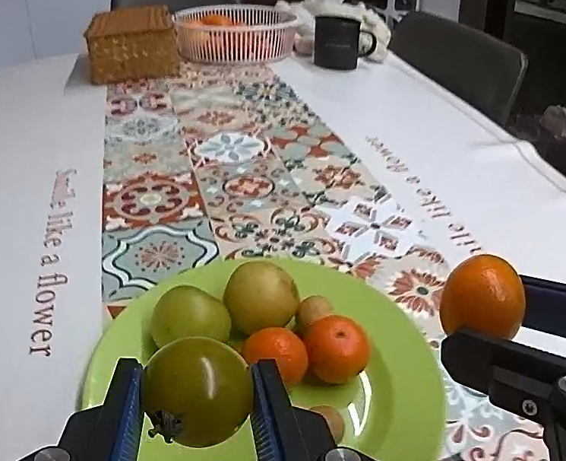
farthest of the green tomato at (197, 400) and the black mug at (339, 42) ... The black mug
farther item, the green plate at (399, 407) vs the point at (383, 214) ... The point at (383, 214)
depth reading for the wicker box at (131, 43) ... 69.9cm
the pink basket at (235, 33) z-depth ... 77.1cm
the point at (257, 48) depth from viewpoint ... 79.8cm
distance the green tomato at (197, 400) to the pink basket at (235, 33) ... 78.0cm
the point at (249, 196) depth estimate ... 45.6cm
